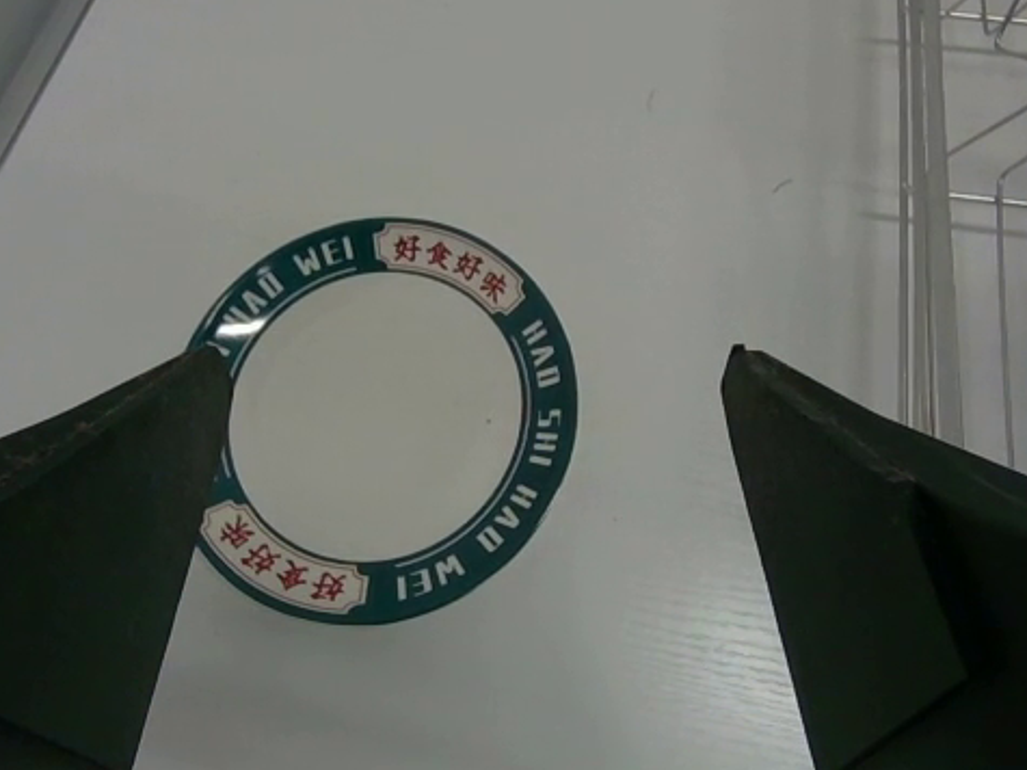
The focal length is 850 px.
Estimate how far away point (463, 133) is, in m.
0.44
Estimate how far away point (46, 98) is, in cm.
47.6
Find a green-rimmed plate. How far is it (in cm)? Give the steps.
Pixel: (375, 418)
Endpoints: (380, 219), (393, 621)
Apparent span = √((393 − 380)² + (621 − 219)²) = 402 px
True span ≈ 17.9 cm
Depth = focal length × true span / apparent span = 850 × 17.9 / 402 = 37.8 cm
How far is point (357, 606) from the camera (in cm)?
33.5
